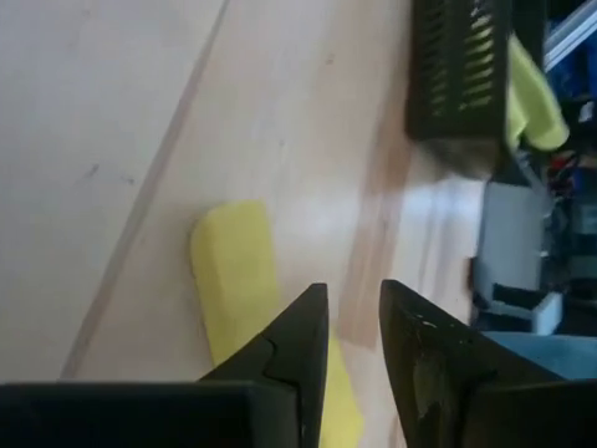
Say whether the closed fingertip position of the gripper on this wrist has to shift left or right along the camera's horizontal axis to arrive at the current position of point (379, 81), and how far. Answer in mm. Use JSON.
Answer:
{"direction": "right", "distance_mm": 23}

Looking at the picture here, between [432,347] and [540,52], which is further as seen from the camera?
[540,52]

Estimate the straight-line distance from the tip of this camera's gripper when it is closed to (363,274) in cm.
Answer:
7.3

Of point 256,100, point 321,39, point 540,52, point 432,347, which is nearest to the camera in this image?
point 432,347

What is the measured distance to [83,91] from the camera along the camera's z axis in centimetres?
8.5

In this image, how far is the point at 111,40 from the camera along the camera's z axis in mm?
89

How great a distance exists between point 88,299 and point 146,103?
4.6cm

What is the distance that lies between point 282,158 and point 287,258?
34mm

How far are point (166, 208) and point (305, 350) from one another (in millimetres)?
54

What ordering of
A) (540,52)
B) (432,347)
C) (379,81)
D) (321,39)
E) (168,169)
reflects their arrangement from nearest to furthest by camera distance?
1. (432,347)
2. (168,169)
3. (321,39)
4. (379,81)
5. (540,52)

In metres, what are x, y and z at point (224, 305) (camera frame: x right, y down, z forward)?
(-0.019, 0.021, 0.107)

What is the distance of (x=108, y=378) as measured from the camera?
92 mm

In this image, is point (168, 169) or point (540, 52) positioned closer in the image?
point (168, 169)

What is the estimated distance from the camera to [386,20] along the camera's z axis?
196 mm

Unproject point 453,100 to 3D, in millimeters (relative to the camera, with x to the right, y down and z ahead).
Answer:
(78, -62, 199)

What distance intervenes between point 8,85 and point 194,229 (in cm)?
4.8

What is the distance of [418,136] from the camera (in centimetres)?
21.4

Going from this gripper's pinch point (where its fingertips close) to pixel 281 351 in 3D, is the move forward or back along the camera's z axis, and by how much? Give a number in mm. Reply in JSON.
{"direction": "back", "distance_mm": 42}

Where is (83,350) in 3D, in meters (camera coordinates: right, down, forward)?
(-0.045, 0.027, 0.087)

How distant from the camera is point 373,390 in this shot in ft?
0.62

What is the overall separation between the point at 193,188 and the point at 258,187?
0.98 inches

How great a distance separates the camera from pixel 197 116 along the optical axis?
10.8 centimetres

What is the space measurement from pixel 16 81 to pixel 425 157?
0.20 m

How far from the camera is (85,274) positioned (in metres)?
0.09

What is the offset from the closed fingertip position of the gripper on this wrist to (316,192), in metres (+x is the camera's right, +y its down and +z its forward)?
(-0.009, -0.032, 0.043)

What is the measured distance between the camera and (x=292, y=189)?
141 millimetres

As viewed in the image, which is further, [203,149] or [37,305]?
[203,149]
